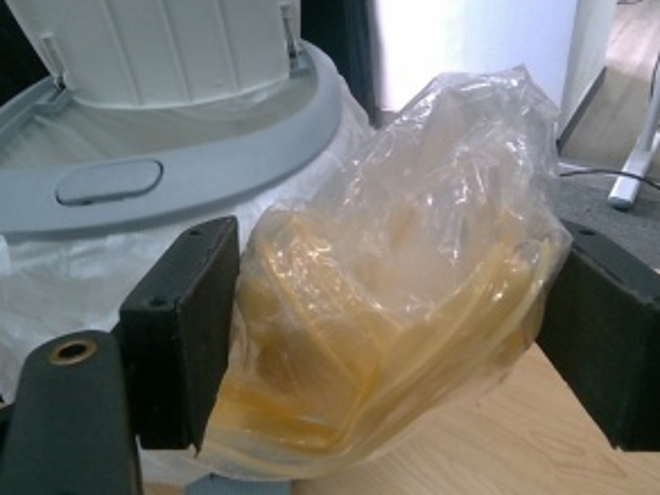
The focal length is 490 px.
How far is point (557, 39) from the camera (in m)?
1.556
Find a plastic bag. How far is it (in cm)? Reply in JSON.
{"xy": [398, 270], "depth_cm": 8.5}
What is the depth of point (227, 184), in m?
0.186
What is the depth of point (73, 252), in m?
0.179
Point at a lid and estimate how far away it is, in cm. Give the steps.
Position in the image: (159, 30)
Edges: (23, 30), (297, 30)
Size in pixels = 297 - 23 = 274 px
Physical size ≈ 15.9 cm
Depth = focal length × physical size / size in pixels = 490 × 15.9 / 274 = 28.4 cm
